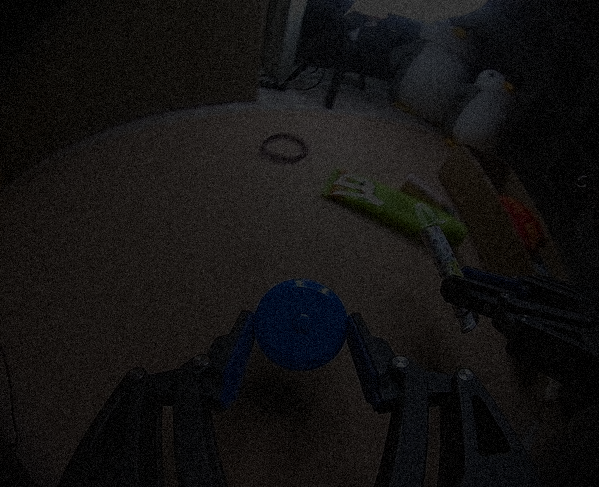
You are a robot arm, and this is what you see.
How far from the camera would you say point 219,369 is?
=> 2.8 in.
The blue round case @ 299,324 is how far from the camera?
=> 4.3 in.
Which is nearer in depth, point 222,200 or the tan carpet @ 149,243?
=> The tan carpet @ 149,243.
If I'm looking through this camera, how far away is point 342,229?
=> 7.9 in.
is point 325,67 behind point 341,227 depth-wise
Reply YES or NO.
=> YES.
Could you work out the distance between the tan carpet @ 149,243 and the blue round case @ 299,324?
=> 5.6 in.
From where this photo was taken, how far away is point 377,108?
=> 14.5 in.
